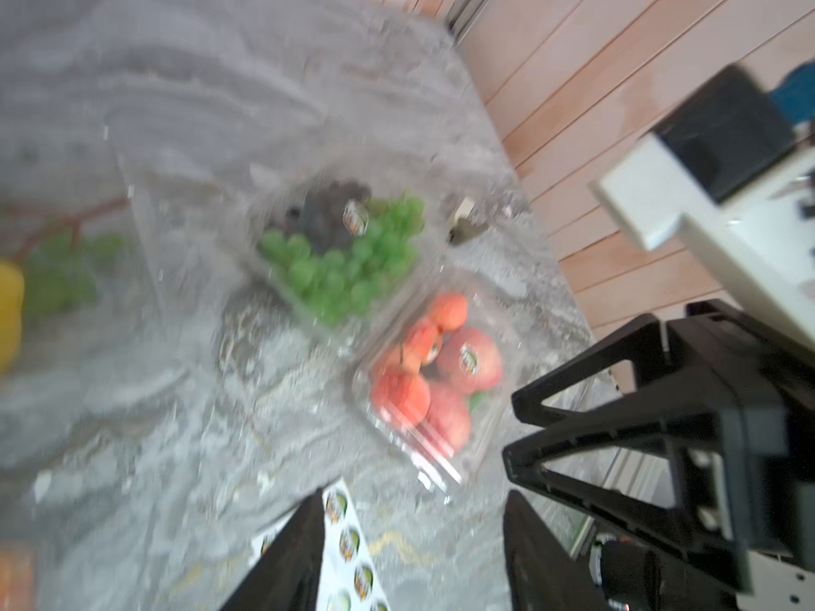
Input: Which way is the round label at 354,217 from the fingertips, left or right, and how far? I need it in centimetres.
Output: left by 4.7
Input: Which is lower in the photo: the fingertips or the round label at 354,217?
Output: the fingertips
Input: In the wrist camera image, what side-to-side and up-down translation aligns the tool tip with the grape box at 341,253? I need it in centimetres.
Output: left by 5.8 / up by 0.2
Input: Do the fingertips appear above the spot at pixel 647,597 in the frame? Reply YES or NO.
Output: YES
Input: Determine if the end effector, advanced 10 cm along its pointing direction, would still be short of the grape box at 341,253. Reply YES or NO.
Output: YES
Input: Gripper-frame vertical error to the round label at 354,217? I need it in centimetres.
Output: up by 2.8
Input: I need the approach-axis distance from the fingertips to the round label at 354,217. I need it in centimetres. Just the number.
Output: 21.3
